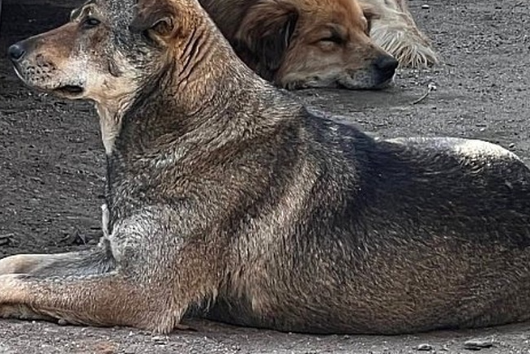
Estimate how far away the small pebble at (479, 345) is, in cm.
396.7
